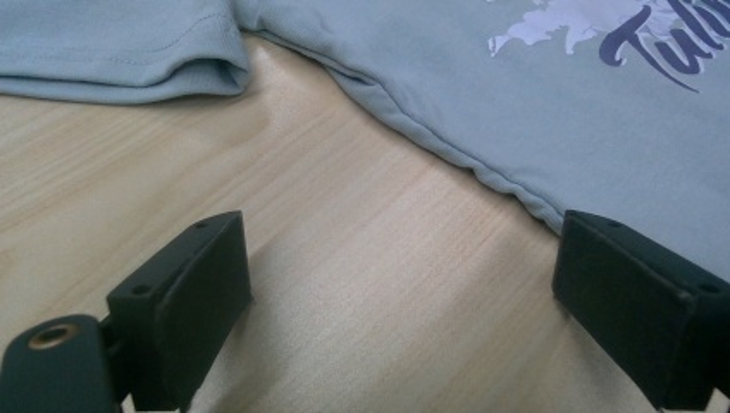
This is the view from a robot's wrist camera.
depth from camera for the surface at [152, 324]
5.8 cm

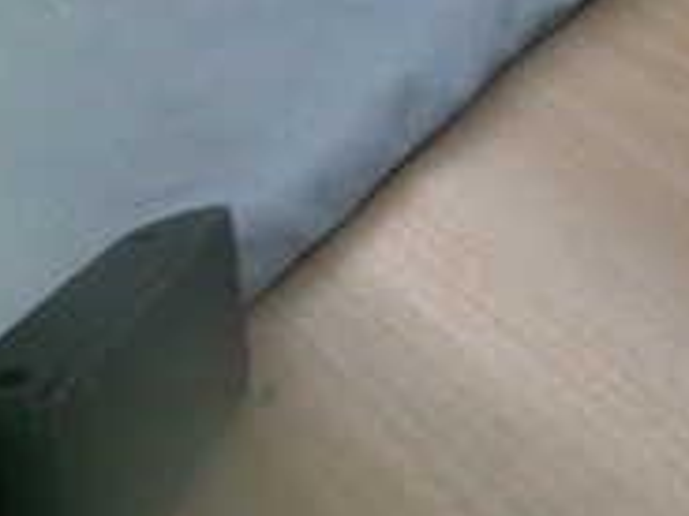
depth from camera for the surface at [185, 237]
8.5 cm

